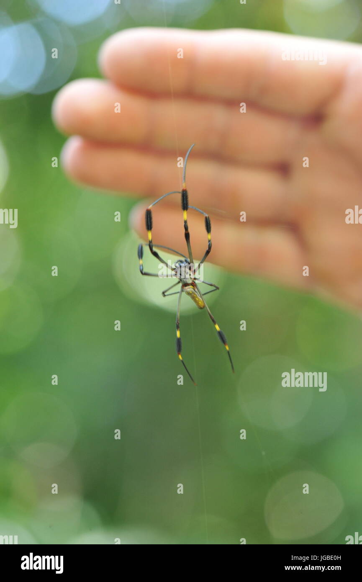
From end to end, how long is the spider @ <183, 266>?
[1] 56 millimeters
[2] 95 millimeters

2

